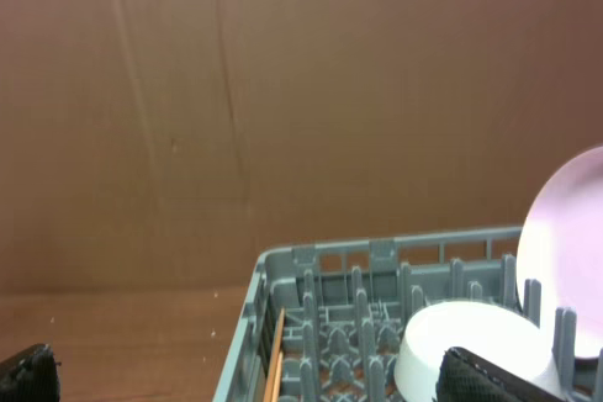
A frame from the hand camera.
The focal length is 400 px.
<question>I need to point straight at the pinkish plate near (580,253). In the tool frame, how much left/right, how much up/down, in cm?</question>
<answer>Go 32.2 cm to the right and 11.8 cm down.</answer>
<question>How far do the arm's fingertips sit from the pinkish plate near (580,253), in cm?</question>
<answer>43.5 cm, roughly.</answer>
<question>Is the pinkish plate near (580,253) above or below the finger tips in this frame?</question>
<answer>In the frame, the pinkish plate near (580,253) is above the finger tips.</answer>
